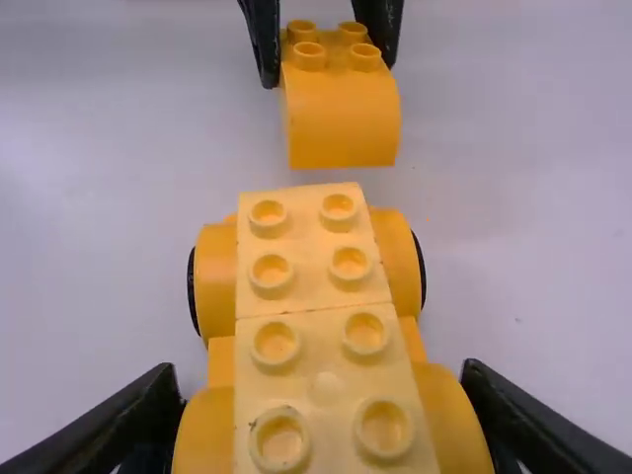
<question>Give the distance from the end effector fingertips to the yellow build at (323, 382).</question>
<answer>29 mm.</answer>
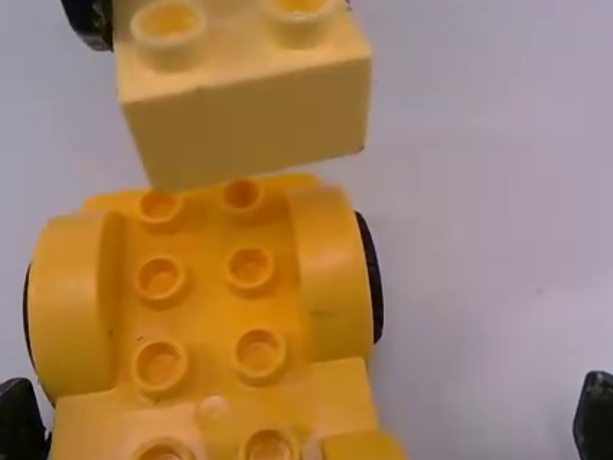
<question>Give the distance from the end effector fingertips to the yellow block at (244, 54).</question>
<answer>59 mm.</answer>
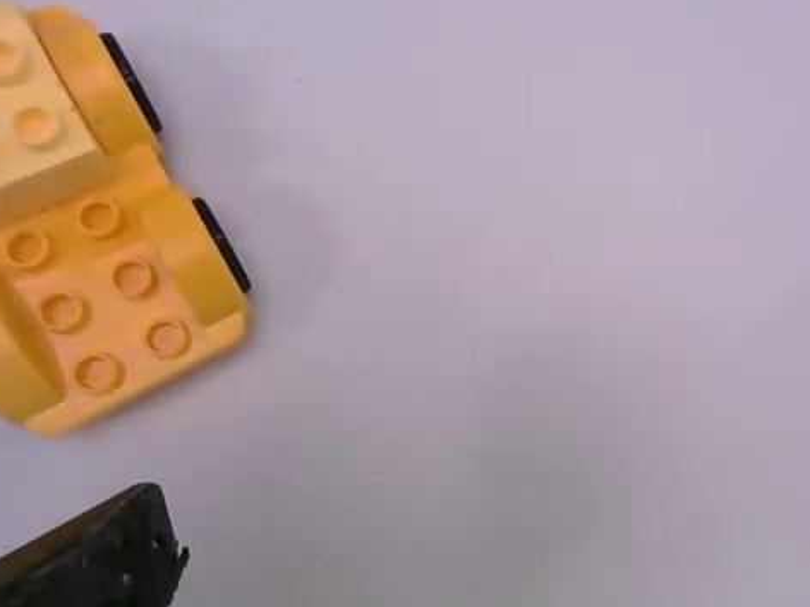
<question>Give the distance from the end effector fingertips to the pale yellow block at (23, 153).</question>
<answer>122 mm.</answer>
